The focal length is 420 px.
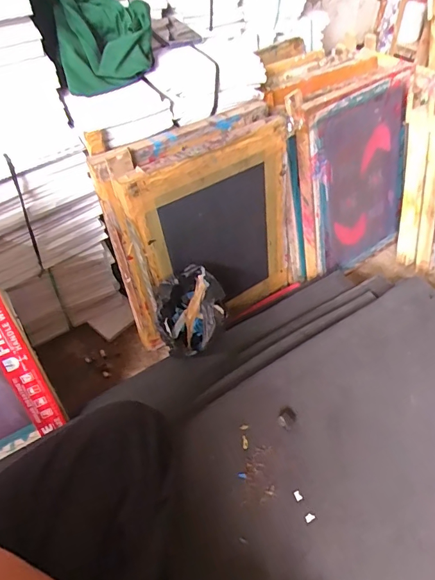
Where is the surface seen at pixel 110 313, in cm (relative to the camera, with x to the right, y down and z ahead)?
(-26.6, 5.8, 106.1)

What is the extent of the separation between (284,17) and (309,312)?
0.782 m

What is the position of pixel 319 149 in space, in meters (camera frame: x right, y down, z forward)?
(0.217, -0.299, 0.891)

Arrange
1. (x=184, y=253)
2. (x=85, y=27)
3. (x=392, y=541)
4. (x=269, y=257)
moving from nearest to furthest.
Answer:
(x=392, y=541)
(x=85, y=27)
(x=184, y=253)
(x=269, y=257)

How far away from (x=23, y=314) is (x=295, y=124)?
706mm

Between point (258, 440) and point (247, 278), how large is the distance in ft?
1.337

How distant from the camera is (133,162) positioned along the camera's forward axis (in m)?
0.712

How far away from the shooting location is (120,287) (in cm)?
102.5

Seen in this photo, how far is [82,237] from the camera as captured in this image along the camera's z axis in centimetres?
89.1

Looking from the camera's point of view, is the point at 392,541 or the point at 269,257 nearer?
the point at 392,541

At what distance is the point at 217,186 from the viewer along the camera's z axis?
2.623 feet

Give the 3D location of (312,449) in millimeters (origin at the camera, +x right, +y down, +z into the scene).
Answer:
(150, 251, 677)

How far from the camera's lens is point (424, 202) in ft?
3.290

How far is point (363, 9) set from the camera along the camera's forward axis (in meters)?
1.523

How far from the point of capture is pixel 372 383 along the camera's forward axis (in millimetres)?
744

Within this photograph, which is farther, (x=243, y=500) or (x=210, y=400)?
(x=210, y=400)

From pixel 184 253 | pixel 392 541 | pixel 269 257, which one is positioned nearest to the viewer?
pixel 392 541

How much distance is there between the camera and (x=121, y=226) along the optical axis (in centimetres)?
76.6

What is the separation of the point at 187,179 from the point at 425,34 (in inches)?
45.74

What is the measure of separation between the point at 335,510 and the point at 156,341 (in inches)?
20.07

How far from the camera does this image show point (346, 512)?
617mm

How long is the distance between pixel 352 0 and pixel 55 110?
4.250 feet
